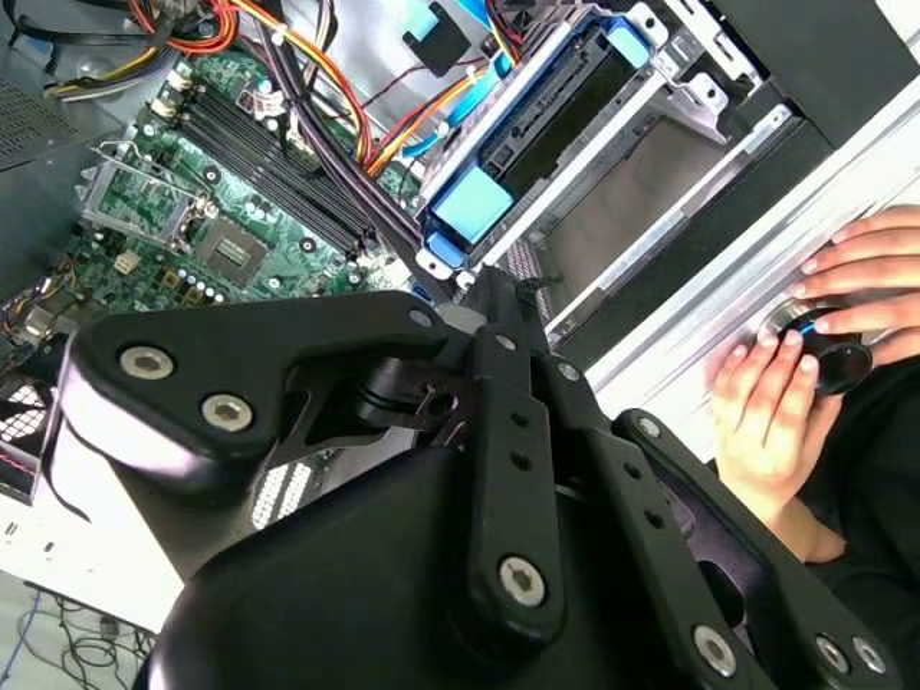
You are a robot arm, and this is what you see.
Query: If the items were listed from top to bottom as they appear in the image, would the processor chip @ [227, 247] come after the knob @ [844, 360]?
Result: no
Query: With zero at the image's left edge, would a horizontal ruler reading at the knob @ [844, 360] exceed one at the processor chip @ [227, 247]?
Result: yes
Query: Should a rope on the processor chip @ [227, 247] be pulled rightwards to centre it in the frame?
Result: yes
